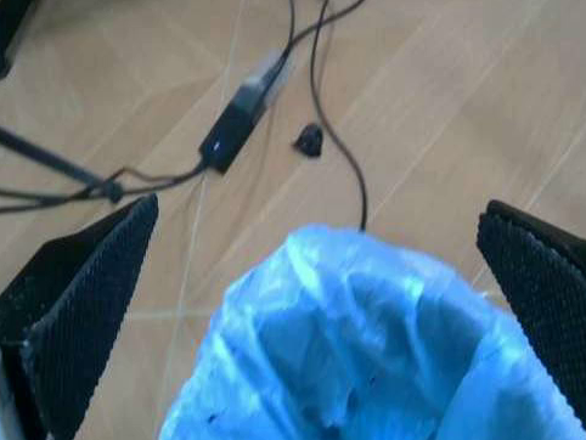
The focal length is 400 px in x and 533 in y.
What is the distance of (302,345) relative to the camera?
0.266 meters

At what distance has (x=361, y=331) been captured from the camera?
245 millimetres

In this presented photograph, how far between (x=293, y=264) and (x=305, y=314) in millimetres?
25

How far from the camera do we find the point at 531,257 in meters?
0.091

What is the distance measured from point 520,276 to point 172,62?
0.867 meters

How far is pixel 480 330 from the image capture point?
0.640ft

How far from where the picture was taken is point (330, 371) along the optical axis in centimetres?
29.0

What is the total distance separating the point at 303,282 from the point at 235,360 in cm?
5.6

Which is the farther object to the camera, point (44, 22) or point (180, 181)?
point (44, 22)

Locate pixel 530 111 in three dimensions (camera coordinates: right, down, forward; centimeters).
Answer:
(31.4, -10.8, 51.5)

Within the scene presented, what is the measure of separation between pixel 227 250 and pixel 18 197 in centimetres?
56.5

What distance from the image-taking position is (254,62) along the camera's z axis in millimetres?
751

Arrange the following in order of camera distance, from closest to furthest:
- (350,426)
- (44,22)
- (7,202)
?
(350,426) → (7,202) → (44,22)

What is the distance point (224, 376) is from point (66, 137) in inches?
32.18

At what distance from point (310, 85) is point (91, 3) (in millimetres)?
851

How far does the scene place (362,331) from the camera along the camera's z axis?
0.245 m

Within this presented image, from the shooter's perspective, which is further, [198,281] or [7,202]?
[7,202]

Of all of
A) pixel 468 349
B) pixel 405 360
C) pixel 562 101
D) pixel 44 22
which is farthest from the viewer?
pixel 44 22

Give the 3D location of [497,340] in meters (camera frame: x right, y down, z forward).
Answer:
(0.097, 0.043, 0.187)

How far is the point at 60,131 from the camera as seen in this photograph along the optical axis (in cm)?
89.5

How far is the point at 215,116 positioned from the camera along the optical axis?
0.723 meters

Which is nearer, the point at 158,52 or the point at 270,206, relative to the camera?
the point at 270,206

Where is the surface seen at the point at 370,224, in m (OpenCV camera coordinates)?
(0.104, 0.003, 0.526)
